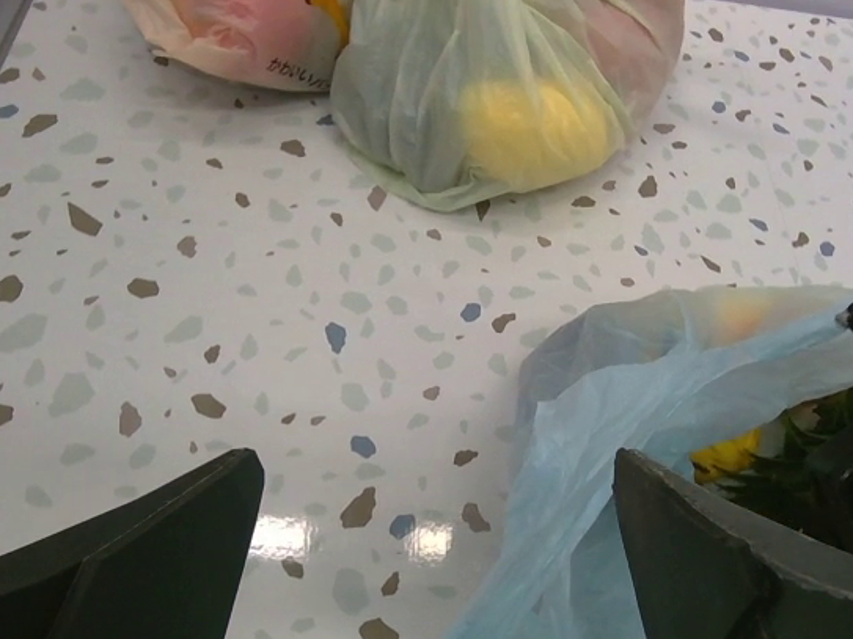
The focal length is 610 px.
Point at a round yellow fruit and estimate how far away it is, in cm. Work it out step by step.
Pixel: (538, 134)
Endpoints: (536, 80), (539, 187)
Size in the image = sqrt((539 - 536)**2 + (187 - 80)**2) = 107 px
Real size ~ 6.7 cm
Distance from the camera = focal length * real size / size in the image = 610 * 6.7 / 107 = 38.2 cm
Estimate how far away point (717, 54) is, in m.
0.561
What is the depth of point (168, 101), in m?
0.444
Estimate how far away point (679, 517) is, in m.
0.105
